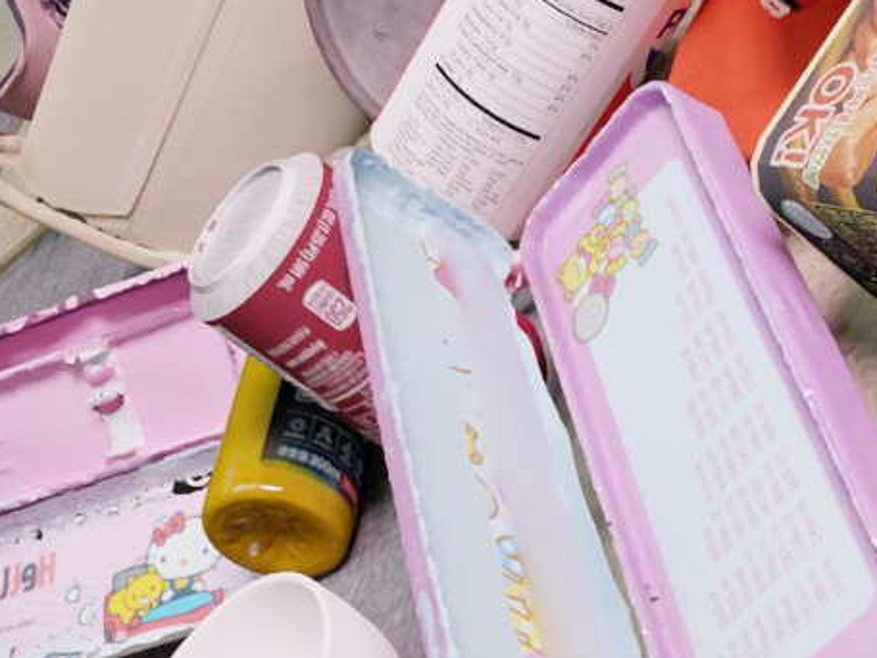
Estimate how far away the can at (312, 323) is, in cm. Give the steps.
Edge pixels: (187, 275), (509, 250)
Real size ≈ 10.4 cm
Size in the image = sqrt((509 - 187)^2 + (275 - 250)^2) = 323 px
Focal length ≈ 1760 px
Depth = focal length * real size / size in the image = 1760 * 10.4 / 323 = 56.7 cm
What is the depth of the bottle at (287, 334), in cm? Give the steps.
Edge pixels: (270, 162), (295, 573)
Real size ≈ 15.6 cm
Size in the image = sqrt((295 - 270)^2 + (573 - 162)^2) = 412 px
Depth = focal length * real size / size in the image = 1760 * 15.6 / 412 = 66.6 cm
